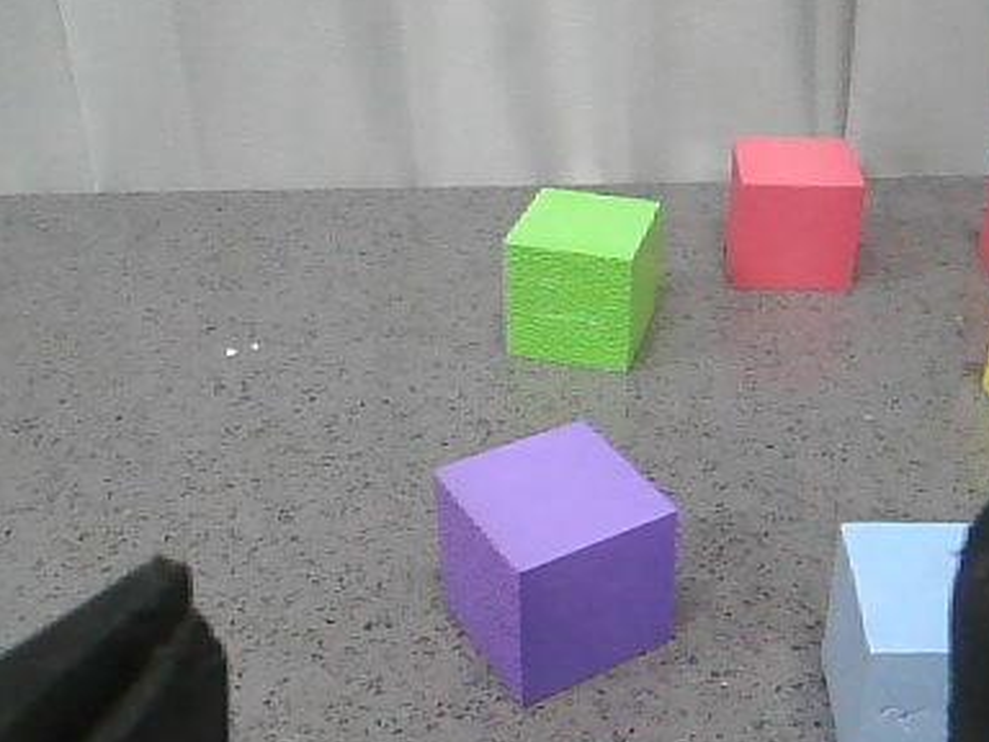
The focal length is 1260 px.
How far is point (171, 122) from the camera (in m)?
0.72
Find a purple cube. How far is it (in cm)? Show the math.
Location: (557, 534)
Edge pixels: (512, 445), (612, 665)
Apparent size = sqrt((612 - 512)**2 + (665 - 445)**2) = 242 px
True size ~ 8.2 cm
Distance from the camera = focal length * true size / apparent size = 1260 * 8.2 / 242 = 42.7 cm
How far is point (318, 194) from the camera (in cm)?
73.9
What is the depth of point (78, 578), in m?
0.46
